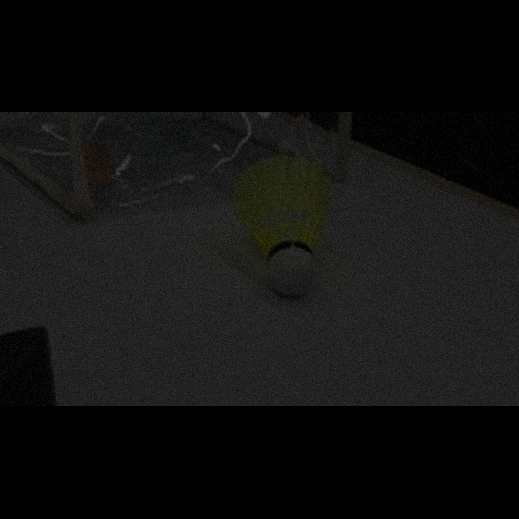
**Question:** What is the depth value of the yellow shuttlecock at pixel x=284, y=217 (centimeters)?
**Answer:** 32.5

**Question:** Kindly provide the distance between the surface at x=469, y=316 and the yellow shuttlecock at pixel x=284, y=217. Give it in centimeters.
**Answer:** 12.4

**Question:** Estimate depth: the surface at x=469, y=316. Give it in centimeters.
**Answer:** 32.1

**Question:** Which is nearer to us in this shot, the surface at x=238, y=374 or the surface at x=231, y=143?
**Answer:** surface at x=238, y=374

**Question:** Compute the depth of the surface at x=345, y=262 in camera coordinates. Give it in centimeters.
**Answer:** 36.3

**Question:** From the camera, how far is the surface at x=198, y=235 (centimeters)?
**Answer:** 37.3

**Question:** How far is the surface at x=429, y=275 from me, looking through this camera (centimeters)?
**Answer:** 36.3

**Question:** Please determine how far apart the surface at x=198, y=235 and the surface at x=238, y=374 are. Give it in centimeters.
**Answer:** 14.9

